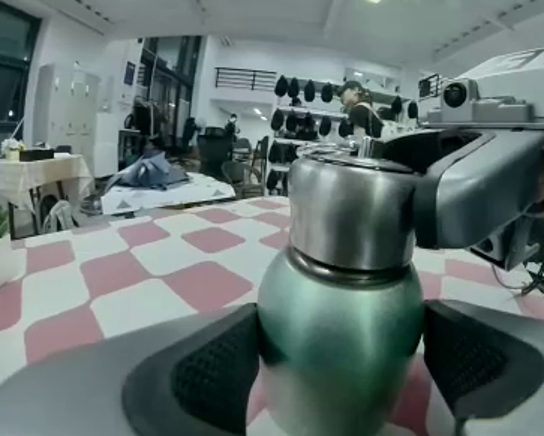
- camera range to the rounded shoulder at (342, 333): 8.1 centimeters.
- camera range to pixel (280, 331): 9.3 centimeters.
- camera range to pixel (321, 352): 8.4 centimeters.
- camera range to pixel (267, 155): 281.3 centimeters.
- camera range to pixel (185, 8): 232.8 centimeters.
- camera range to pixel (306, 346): 8.7 centimeters.
